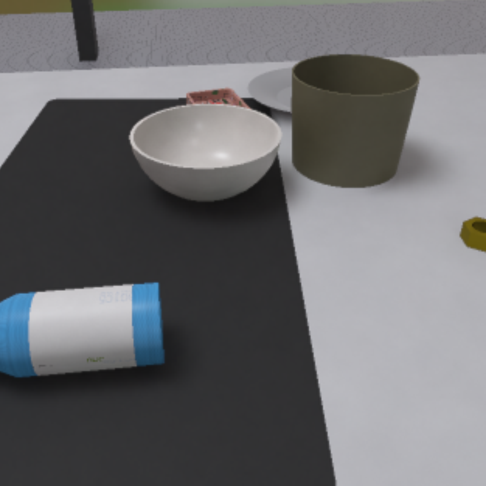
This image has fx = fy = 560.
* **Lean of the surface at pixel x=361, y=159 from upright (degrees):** 4
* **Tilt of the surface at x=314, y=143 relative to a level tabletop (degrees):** 86
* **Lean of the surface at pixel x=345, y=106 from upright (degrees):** 3
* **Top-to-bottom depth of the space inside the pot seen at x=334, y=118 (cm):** 8.5
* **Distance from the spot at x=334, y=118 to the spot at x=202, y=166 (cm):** 12.5
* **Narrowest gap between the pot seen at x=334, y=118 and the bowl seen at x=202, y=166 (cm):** 2.0
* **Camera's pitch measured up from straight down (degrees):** 54
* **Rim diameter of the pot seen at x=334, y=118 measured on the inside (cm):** 10.9
